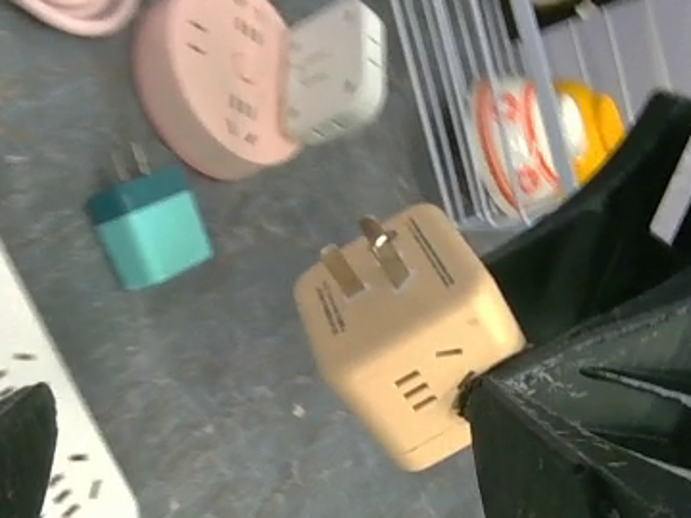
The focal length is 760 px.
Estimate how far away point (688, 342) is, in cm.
21.9
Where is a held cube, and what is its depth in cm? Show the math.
Location: (404, 338)
Edge pixels: (336, 391), (490, 276)
Span in the image = sqrt((490 - 336)^2 + (391 - 276)^2) = 192 px
Actual span ≈ 5.5 cm
Depth = focal length * actual span / span in the image = 760 * 5.5 / 192 = 21.8 cm
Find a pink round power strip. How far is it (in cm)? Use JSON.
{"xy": [212, 47], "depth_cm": 36.5}
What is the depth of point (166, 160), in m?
0.370
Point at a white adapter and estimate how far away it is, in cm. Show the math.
Location: (333, 71)
Edge pixels: (335, 0), (335, 137)
Span in the image = 137 - 0 = 137 px
Actual span ≈ 7.0 cm
Depth = focal length * actual span / span in the image = 760 * 7.0 / 137 = 38.8 cm
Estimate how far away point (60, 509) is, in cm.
25.7
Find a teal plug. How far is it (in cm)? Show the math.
Location: (148, 225)
Edge pixels: (125, 174), (176, 275)
Span in the image = sqrt((176 - 125)^2 + (275 - 174)^2) = 113 px
Actual span ≈ 4.8 cm
Depth = focal length * actual span / span in the image = 760 * 4.8 / 113 = 32.3 cm
